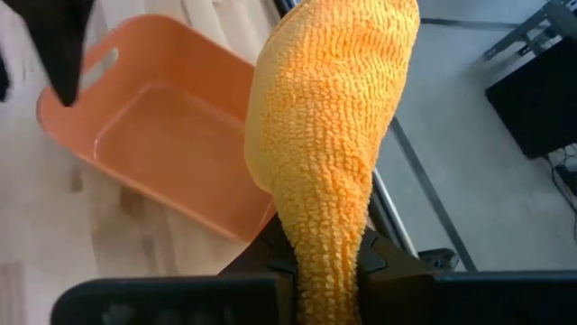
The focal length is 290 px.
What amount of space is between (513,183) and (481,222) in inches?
20.30

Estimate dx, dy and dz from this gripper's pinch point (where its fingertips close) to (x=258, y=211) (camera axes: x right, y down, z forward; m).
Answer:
(-0.040, 0.032, 0.194)

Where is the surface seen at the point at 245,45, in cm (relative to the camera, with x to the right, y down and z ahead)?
(-5.4, -15.4, 39.0)

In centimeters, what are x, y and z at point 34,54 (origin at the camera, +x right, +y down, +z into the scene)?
(-24.5, -10.4, 28.3)

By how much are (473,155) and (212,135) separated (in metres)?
2.06

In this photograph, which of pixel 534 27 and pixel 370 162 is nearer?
pixel 370 162

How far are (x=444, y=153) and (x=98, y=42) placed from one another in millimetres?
1947

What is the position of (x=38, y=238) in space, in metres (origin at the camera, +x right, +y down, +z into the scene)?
(-0.193, 0.060, 0.226)

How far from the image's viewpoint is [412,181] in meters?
1.61

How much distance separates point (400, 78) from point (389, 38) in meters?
0.01

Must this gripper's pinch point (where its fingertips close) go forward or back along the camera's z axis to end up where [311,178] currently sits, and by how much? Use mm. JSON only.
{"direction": "back", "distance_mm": 32}

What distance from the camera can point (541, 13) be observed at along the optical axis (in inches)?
84.80

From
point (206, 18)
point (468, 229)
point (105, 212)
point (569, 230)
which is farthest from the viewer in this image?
point (569, 230)

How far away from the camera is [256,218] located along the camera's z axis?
29.9 cm

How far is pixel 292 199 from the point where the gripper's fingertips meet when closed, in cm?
3.4

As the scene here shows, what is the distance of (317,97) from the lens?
0.09 meters

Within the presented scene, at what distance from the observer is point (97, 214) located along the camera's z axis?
248 millimetres

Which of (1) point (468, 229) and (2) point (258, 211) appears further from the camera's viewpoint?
(1) point (468, 229)

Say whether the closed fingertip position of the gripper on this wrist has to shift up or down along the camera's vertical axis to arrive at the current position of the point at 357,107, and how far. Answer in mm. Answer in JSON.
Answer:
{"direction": "up", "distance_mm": 34}

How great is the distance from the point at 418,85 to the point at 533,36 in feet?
3.93

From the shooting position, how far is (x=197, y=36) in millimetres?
274

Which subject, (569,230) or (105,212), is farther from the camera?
(569,230)

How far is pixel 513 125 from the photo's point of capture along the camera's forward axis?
211.2 centimetres

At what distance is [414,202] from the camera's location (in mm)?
1556

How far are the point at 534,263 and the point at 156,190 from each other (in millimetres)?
2213

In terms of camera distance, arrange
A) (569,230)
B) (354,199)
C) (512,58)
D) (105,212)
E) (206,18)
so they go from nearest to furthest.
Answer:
(354,199) → (105,212) → (206,18) → (569,230) → (512,58)

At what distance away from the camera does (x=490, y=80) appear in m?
2.37
